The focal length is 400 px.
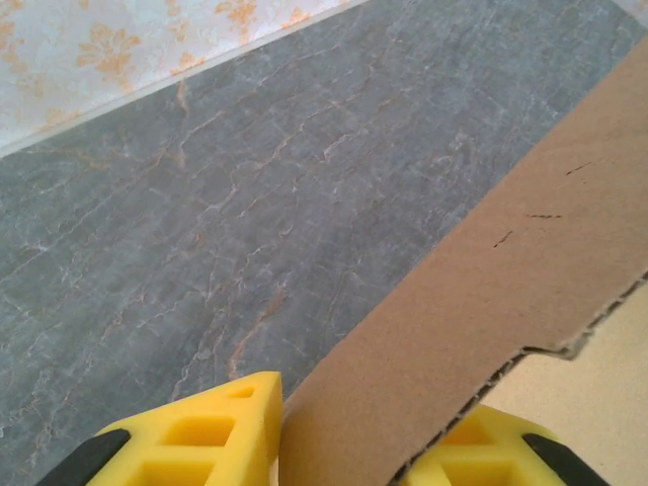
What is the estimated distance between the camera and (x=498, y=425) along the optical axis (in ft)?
0.217

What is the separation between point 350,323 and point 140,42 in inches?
12.90

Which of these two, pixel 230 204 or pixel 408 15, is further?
pixel 408 15

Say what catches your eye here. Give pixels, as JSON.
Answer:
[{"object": "paper box", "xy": [506, 285]}]

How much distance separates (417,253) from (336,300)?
0.087 m

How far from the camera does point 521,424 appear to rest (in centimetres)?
6.6

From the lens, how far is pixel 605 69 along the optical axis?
18.73 inches

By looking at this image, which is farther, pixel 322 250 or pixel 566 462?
pixel 322 250

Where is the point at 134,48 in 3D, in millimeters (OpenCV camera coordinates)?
(-177, -188, 378)

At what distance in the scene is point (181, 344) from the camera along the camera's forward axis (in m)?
0.309

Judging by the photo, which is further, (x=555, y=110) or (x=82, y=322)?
(x=555, y=110)

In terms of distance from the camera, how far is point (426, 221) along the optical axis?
37.2 cm

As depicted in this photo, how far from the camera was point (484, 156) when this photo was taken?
408 mm

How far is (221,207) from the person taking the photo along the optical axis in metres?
0.357

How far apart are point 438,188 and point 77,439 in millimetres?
362

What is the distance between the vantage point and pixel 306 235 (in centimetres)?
35.5

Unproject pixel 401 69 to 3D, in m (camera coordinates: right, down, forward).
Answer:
(0.092, -0.195, 0.443)

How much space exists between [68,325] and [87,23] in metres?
0.252
